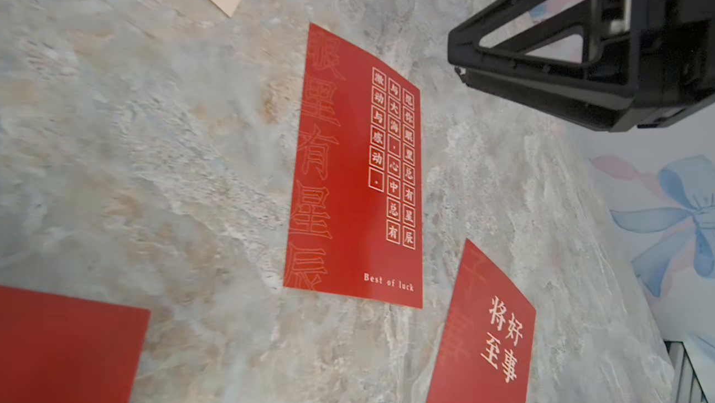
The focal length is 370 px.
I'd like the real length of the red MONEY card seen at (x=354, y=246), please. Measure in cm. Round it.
roughly 14 centimeters
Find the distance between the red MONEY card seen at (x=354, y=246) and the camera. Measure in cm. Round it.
roughly 20 centimeters
